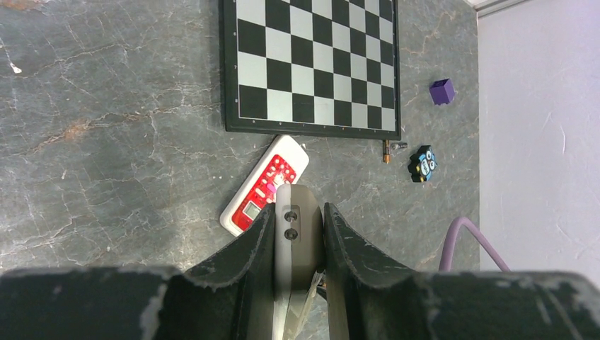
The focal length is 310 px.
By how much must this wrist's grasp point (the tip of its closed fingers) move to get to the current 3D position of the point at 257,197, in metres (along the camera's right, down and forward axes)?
(-0.051, 0.012, 0.196)

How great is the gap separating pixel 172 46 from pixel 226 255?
283 mm

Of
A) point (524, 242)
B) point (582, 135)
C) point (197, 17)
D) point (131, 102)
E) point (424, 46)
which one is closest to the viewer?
point (131, 102)

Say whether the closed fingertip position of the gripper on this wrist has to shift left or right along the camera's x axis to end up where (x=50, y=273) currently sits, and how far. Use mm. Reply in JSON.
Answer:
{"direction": "left", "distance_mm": 27}

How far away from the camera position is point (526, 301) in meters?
0.032

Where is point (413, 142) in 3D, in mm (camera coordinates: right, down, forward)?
(207, -55, 581)

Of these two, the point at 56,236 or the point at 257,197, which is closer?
the point at 56,236

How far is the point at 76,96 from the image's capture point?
9.95 inches

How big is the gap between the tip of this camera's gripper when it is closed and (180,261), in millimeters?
213

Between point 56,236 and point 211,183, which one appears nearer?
point 56,236

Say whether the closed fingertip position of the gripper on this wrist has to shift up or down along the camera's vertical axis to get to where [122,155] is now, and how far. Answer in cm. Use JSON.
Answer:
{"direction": "up", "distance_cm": 3.3}

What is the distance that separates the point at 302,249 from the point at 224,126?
247 millimetres

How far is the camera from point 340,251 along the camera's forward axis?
88 mm

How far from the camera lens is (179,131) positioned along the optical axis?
30.6cm

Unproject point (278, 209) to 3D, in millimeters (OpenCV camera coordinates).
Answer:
(-11, 16, 131)

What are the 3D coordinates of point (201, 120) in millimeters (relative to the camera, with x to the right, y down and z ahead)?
(-109, -53, 320)

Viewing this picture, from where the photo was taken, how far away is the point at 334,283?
0.094m

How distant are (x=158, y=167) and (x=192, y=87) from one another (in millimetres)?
89

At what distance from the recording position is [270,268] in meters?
0.104

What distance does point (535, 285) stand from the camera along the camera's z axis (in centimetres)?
3.3

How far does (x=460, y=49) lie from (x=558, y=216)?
17.40 inches

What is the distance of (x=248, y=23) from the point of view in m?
0.333

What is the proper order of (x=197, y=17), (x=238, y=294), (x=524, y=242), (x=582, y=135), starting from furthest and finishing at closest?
1. (x=524, y=242)
2. (x=582, y=135)
3. (x=197, y=17)
4. (x=238, y=294)

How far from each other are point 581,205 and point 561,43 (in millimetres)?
365

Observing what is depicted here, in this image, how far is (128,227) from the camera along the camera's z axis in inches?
10.91

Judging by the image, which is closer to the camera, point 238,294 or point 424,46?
point 238,294

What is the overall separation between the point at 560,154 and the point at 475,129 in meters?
0.183
